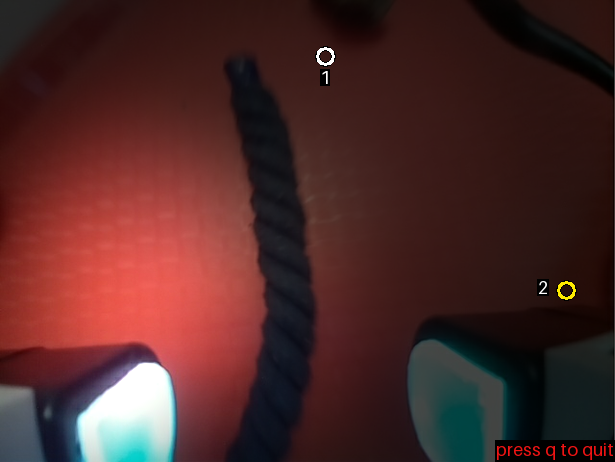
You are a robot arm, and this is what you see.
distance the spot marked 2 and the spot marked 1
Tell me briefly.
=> Just about 12.1cm.
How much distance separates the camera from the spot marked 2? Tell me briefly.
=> About 10.2cm.
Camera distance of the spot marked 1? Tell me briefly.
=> Maybe 11.8cm.
